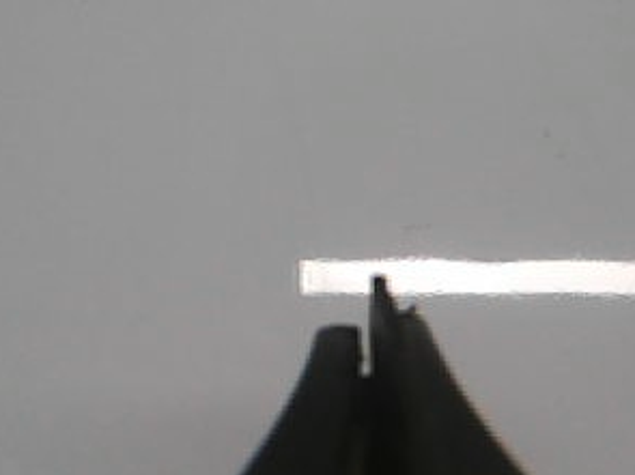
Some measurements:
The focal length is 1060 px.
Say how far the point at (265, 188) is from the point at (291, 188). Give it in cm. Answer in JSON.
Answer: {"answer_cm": 0.9}
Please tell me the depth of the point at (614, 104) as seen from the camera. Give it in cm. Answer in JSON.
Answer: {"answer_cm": 34.5}
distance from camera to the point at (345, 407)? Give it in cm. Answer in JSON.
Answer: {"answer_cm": 9.5}
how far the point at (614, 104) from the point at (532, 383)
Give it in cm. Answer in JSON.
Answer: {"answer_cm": 9.5}
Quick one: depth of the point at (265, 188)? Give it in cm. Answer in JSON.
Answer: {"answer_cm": 35.1}
